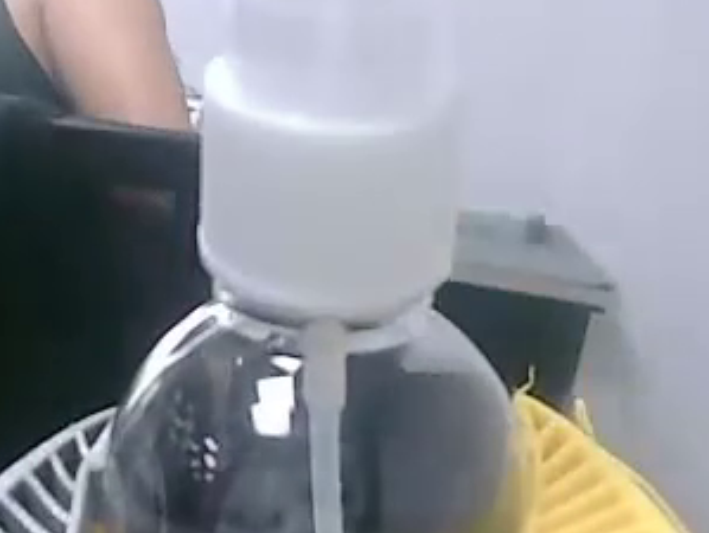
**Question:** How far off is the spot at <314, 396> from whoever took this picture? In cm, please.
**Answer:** about 10.0 centimetres

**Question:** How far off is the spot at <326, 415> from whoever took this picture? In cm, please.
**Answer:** about 9.9 centimetres

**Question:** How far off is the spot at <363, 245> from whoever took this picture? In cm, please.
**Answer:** about 9.5 centimetres

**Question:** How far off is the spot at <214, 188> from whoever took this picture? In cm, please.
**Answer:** about 9.7 centimetres

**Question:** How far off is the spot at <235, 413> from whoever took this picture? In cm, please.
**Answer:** about 10.1 centimetres

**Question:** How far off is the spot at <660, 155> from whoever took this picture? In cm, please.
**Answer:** about 178.1 centimetres

